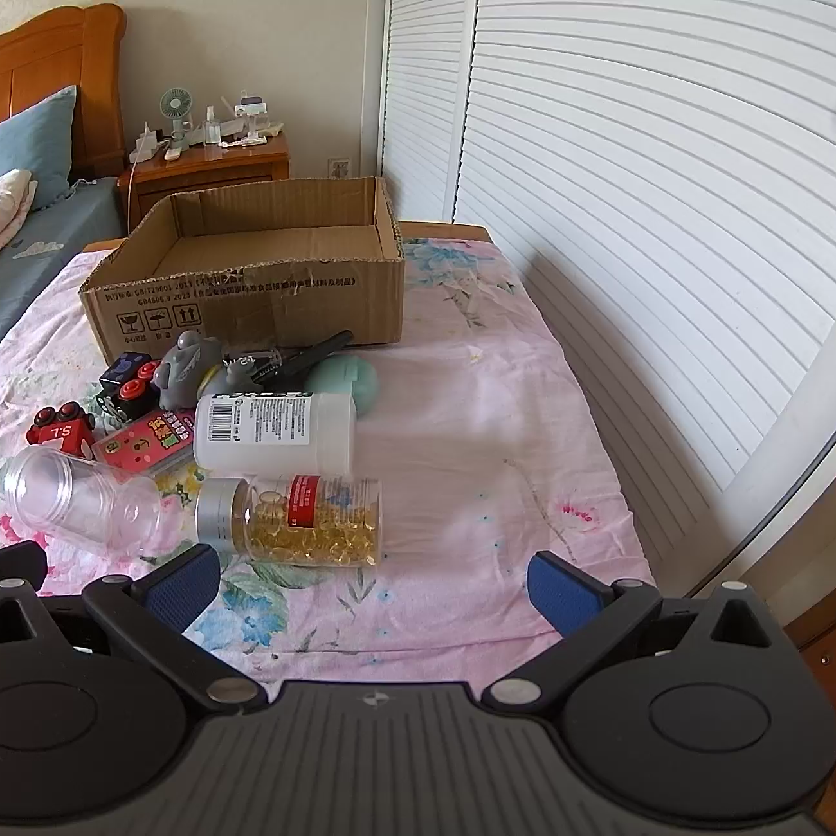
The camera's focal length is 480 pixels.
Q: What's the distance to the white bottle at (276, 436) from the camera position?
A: 23.5 cm
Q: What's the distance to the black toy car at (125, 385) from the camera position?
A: 30.1 cm
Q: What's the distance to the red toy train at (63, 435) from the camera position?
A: 27.0 cm
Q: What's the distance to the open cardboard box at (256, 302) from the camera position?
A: 33.2 cm
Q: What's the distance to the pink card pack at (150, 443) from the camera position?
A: 29.0 cm
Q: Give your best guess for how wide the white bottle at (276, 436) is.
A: 4.4 cm
